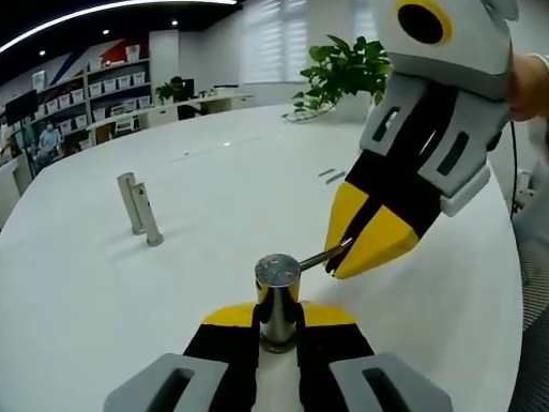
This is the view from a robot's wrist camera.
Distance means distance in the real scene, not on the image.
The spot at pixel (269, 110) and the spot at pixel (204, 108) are 296.9 centimeters apart.
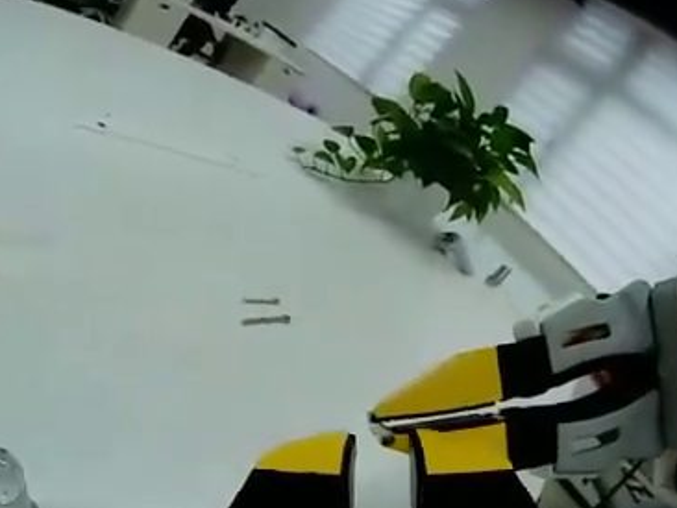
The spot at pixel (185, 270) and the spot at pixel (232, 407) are 12.7 centimeters apart.
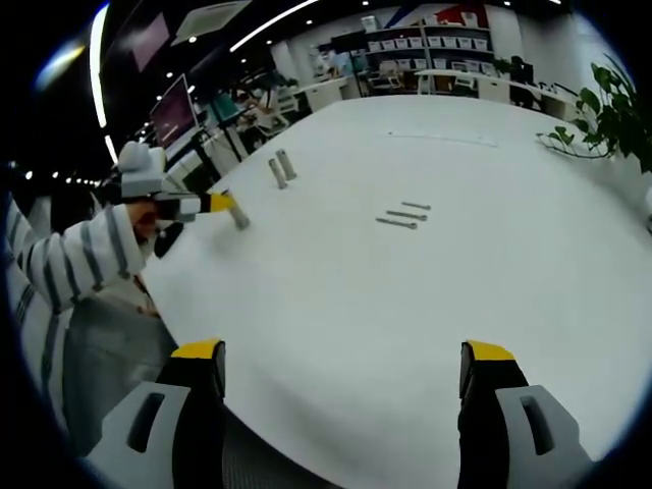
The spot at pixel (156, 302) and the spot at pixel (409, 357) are 42.2 centimeters apart.
